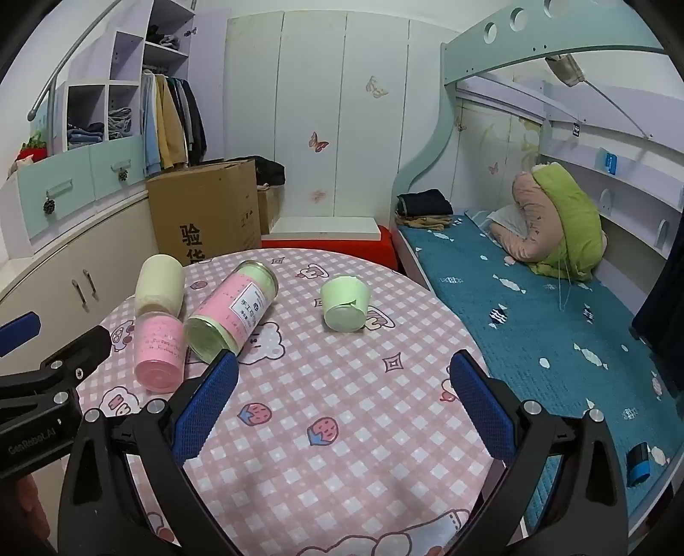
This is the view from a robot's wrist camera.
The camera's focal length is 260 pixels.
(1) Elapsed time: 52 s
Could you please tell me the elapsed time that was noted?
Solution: 52 seconds
(2) Give an estimate of the distance between point [470, 257] and the cream cup at pixel [159, 282]. Answer in meters. Roughly is fine.
Solution: 1.2 metres
(3) Say which is more distant from the camera: point [300, 80] or point [449, 171].
Solution: Point [449, 171]
(4) How distant is point [300, 80] from point [371, 121]? Answer in meters. Roughly is fine.
Solution: 0.5 metres
(5) So how far away from us is the cream cup at pixel [159, 282] in this picture? Answer in meters. Roughly is fine.
Solution: 0.3 metres
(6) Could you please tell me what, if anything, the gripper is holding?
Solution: Nothing; its jaws are empty.
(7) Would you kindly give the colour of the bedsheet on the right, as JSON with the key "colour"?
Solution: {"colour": "teal"}
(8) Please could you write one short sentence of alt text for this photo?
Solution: An open gripper faces a round table with containers on a checked cloth, in a bedroom with a bed and open shelves.
